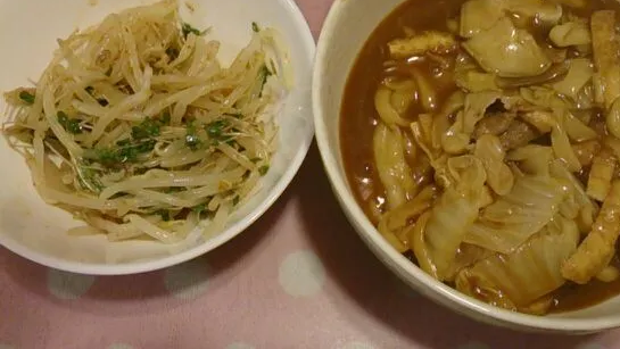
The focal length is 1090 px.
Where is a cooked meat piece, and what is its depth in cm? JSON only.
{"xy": [494, 123], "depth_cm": 50.5}
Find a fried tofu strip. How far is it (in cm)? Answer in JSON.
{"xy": [602, 234], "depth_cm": 47.9}
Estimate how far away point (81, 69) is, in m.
0.573
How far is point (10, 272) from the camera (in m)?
0.565
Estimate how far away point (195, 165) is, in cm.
56.5
